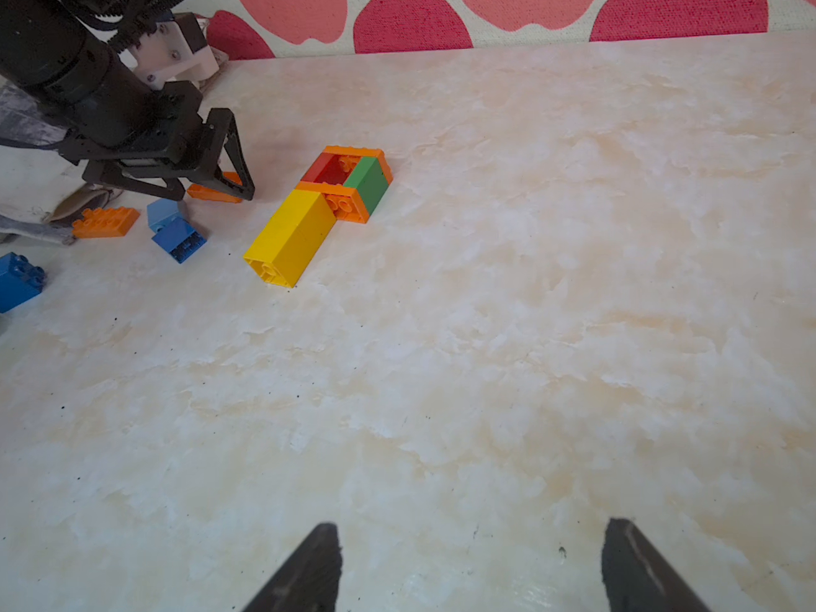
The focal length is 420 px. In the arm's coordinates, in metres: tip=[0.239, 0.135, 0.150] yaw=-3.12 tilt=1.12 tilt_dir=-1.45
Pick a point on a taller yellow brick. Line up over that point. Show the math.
Taller yellow brick: at (280, 254)
Where the gripper would land: (524, 603)
Offset right in the image ≈ -0.180 m
Offset up in the image ≈ 0.221 m
Image right, in the arm's axes = (cos(yaw), sin(yaw)) = (cos(-3.12), sin(-3.12)) = (-1.000, -0.022)
Image up, in the arm's axes = (-sin(yaw), cos(yaw)) = (0.022, -1.000)
Move = offset right * image right + offset up * image up = -0.180 * (-1.000, -0.022) + 0.221 * (0.022, -1.000) = (0.185, -0.217) m
New position = tip + move = (0.239, 0.135) + (0.185, -0.217) = (0.424, -0.082) m
Length of the move = sqrt(0.185^2 + (-0.217)^2) = 0.285 m
Lined up before moving (within 0.02 m)? 0.285 >= 0.02, so no
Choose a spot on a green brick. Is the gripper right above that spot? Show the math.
Green brick: at (367, 179)
Where the gripper would land: (524, 603)
Offset right in the image ≈ -0.118 m
Offset up in the image ≈ 0.298 m
Image right, in the arm's axes = (cos(yaw), sin(yaw)) = (cos(-3.12), sin(-3.12)) = (-1.000, -0.022)
Image up, in the arm's axes = (-sin(yaw), cos(yaw)) = (0.022, -1.000)
Move = offset right * image right + offset up * image up = -0.118 * (-1.000, -0.022) + 0.298 * (0.022, -1.000) = (0.125, -0.295) m
New position = tip + move = (0.239, 0.135) + (0.125, -0.295) = (0.364, -0.160) m
Length of the move = sqrt(0.125^2 + (-0.295)^2) = 0.320 m
Lined up (within 0.02 m)? 0.320 >= 0.02, so no
